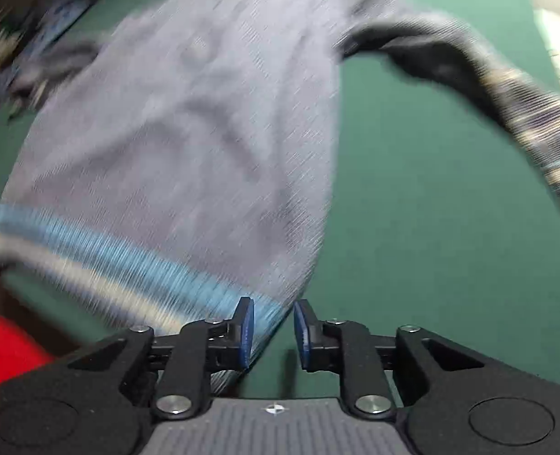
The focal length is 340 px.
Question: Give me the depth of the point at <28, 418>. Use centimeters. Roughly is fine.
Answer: The point at <28, 418> appears at a camera distance of 4 centimeters.

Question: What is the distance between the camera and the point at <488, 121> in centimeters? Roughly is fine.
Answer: The point at <488, 121> has a depth from the camera of 24 centimeters.

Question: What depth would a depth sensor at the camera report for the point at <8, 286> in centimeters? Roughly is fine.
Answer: The range from the camera to the point at <8, 286> is 24 centimeters.

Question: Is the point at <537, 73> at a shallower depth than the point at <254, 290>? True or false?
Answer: false

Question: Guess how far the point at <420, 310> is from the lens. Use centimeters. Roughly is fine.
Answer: The camera is separated from the point at <420, 310> by 19 centimeters.

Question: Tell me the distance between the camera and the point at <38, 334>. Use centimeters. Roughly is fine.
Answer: The point at <38, 334> sits 22 centimeters from the camera.

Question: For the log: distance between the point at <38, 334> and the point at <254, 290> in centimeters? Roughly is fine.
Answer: The 3D distance between the point at <38, 334> and the point at <254, 290> comes to 19 centimeters.

